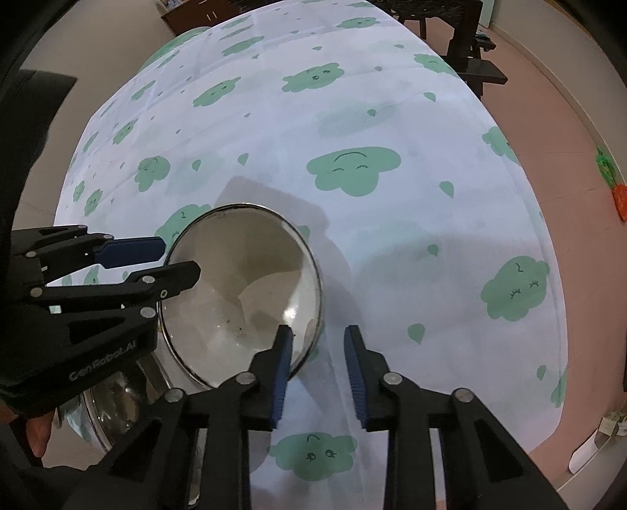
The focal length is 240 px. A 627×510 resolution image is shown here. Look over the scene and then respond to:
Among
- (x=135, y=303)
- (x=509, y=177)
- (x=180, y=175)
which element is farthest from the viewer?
(x=180, y=175)

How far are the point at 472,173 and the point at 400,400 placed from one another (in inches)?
6.73

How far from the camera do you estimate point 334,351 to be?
5.88 inches

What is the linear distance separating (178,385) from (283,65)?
1.148ft

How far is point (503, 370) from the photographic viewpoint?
0.398ft

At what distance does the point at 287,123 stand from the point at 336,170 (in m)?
0.07

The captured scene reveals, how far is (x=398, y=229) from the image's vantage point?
0.15m

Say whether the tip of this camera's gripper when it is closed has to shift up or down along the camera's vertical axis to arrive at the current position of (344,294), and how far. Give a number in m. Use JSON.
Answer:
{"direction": "up", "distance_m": 0.021}

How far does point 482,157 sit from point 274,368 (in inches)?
8.24

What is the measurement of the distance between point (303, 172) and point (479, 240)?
0.460ft

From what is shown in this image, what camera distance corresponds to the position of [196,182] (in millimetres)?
196

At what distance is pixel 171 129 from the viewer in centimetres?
22.2

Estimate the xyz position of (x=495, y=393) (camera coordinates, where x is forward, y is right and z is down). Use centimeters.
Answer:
(12.0, 12.9, 8.8)

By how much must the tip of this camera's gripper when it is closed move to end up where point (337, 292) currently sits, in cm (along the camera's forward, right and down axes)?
(2.6, 1.3, -2.2)

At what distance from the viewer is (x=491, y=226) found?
13.9 cm

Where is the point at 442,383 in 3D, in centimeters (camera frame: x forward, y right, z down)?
(13.1, 8.4, 7.5)

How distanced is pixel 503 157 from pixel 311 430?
26.6 cm

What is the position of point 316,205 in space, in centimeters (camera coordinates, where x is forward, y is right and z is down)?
(16.8, 0.1, -4.6)

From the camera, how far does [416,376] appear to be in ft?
0.45

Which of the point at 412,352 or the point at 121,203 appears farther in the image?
the point at 121,203

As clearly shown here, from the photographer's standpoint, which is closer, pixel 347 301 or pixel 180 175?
pixel 347 301

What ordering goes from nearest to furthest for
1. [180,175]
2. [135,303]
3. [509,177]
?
[135,303] < [509,177] < [180,175]

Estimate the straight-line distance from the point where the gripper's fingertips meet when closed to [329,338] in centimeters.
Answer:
2.5

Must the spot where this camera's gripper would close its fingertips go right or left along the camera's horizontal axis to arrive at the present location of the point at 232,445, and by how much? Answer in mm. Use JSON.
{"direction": "left", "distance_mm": 23}

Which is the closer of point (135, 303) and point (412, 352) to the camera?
point (135, 303)

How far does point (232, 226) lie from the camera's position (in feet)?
0.46

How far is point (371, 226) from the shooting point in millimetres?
158
